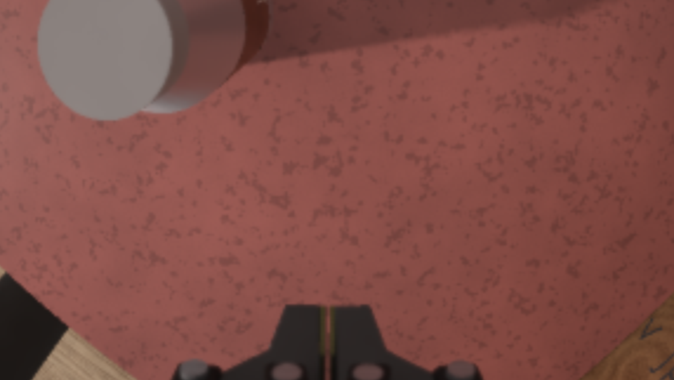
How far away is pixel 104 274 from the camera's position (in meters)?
0.25

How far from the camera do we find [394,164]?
0.747ft

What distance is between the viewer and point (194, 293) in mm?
251

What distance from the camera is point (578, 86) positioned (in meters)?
0.22

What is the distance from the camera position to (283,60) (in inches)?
8.35

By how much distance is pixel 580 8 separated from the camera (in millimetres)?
204

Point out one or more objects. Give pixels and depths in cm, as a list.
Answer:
- bottle (142, 31): 9.7 cm
